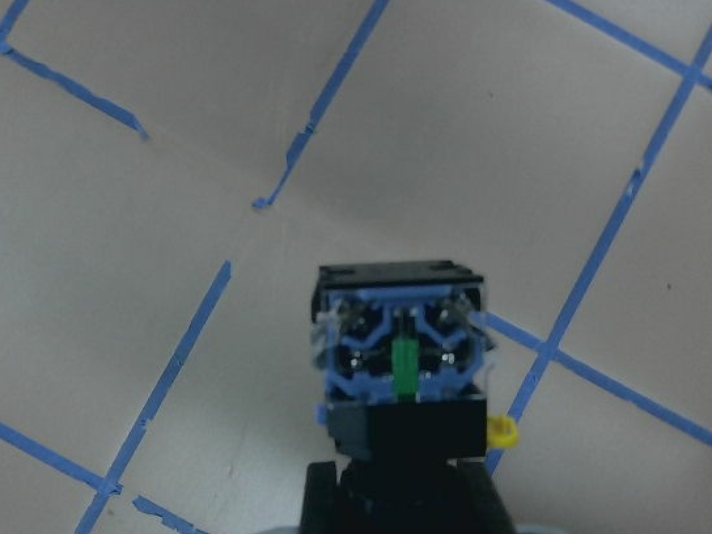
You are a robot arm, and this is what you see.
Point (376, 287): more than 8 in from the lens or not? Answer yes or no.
no
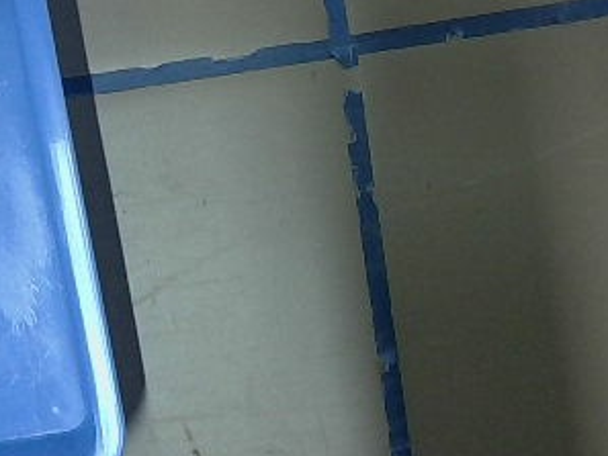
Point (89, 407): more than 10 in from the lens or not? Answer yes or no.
yes
